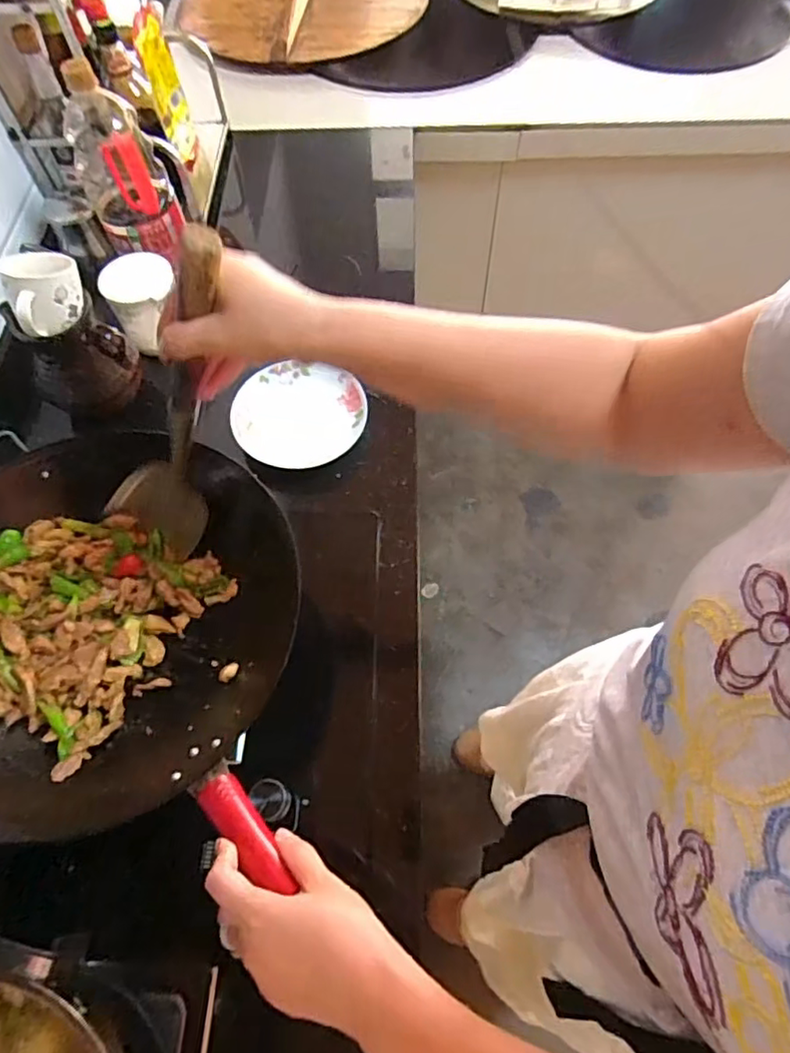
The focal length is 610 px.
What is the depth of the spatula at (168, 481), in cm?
49.6
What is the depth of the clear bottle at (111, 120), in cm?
80.4
